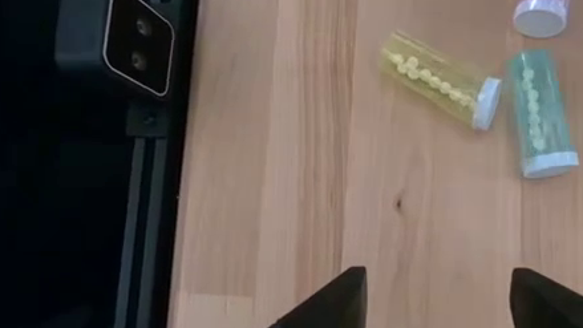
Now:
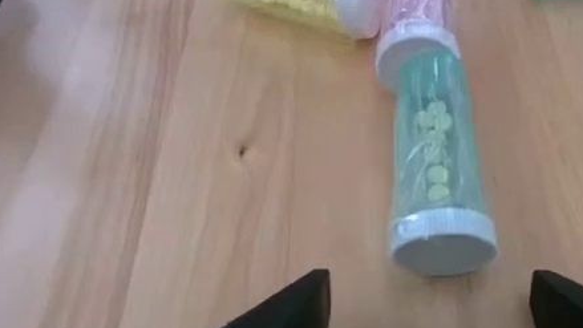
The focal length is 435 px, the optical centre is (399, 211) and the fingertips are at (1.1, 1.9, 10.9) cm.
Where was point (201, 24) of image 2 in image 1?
[361, 87]
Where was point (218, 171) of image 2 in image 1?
[384, 217]
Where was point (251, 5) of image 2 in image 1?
[399, 75]
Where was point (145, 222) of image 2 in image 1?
[343, 244]
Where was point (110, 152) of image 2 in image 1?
[313, 187]
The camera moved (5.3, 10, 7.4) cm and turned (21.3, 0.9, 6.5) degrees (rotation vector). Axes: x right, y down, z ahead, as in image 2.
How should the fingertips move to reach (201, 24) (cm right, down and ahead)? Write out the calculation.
Same point in image 1: (361, 87)
Lens distortion: small
With the camera's turn undone = (361, 87) rotated by (-21.3, -0.9, -6.5) degrees = (351, 257)
Shift in y = 257 - 24 = 233 px
Pixels from centre = 257 - 211 = 46 px
Depth = (focal length * move down - pixels from centre * move ahead) / shift = (435 * 10 - 46 * 7.4) / 233 = (4350 - 340.4) / 233 = 4009.6 / 233 = 17.2 cm
Right of the camera = (x - centre x) * depth / focal length = (201 - 399) * 17.2 / 435 = -7.8 cm
Down from the camera = (y - centre y) * depth / focal length = (24 - 211) * 17.2 / 435 = -7.4 cm
Offset = (right, down, depth) - fingertips = (-7.8, -7.4, 17.2) - (1.1, 1.9, 10.9) = (-8.9, -9.3, 6.3) cm
Between the fingers? no
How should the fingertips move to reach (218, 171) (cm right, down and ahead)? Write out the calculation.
Same point in image 1: (384, 217)
Lens distortion: small
With the camera's turn undone = (384, 217) rotated by (-21.3, -0.9, -6.5) degrees = (386, 390)
Shift in y = 390 - 171 = 219 px
Pixels from centre = 390 - 211 = 179 px
Depth = (focal length * move down - pixels from centre * move ahead) / shift = (435 * 10 - 179 * 7.4) / 219 = (4350 - 1324.6) / 219 = 3025.4 / 219 = 13.8 cm
Right of the camera = (x - centre x) * depth / focal length = (218 - 399) * 13.8 / 435 = -5.7 cm
Down from the camera = (y - centre y) * depth / focal length = (171 - 211) * 13.8 / 435 = -1.3 cm
Offset = (right, down, depth) - fingertips = (-5.7, -1.3, 13.8) - (1.1, 1.9, 10.9) = (-6.8, -3.2, 2.9) cm
Between the fingers? no
